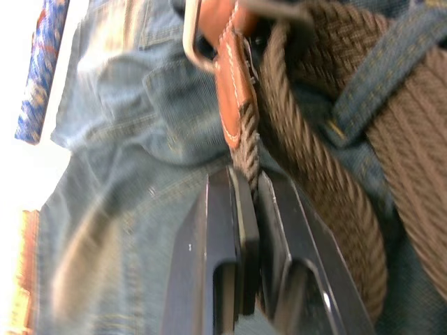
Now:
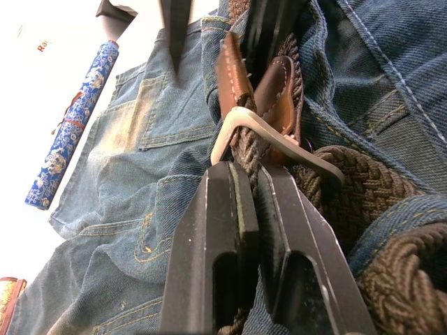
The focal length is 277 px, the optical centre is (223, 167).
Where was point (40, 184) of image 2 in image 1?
[25, 118]
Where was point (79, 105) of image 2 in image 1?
[47, 27]
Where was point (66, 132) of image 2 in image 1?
[39, 59]
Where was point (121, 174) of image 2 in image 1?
[123, 76]
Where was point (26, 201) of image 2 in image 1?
[16, 136]
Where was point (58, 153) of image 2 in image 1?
[36, 83]
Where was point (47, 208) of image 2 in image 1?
[38, 141]
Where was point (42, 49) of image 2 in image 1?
out of view
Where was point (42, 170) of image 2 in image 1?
[24, 103]
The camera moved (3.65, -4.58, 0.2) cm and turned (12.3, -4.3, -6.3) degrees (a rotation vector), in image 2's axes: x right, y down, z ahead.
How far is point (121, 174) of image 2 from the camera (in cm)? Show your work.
Same point in image 1: (123, 76)
Lens distortion: small
Without the rotation = (123, 76) rotated by (-12.3, 4.3, 6.3) degrees = (157, 131)
Parallax in y = 131 − 174 = -43 px
Pixels from centre = 131 − 167 = -36 px
Depth = (focal length × move down − pixels from centre × move ahead) ÷ parallax = (277 × (-4.58) − (-36) × 0.2) ÷ (-43) = (-1268.66 − (-7.2)) ÷ (-43) = -1261.46 ÷ (-43) = 29.3 cm
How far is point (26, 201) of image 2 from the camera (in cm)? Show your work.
Same point in image 1: (16, 136)
Lens distortion: small
Without the rotation = (16, 136) rotated by (-12.3, 4.3, 6.3) degrees = (49, 175)
Parallax in y = 175 − 201 = -26 px
Pixels from centre = 175 − 167 = 8 px
Depth = (focal length × move down − pixels from centre × move ahead) ÷ parallax = (277 × (-4.58) − 8 × 0.2) ÷ (-26) = (-1268.66 − 1.6) ÷ (-26) = -1270.26 ÷ (-26) = 48.9 cm
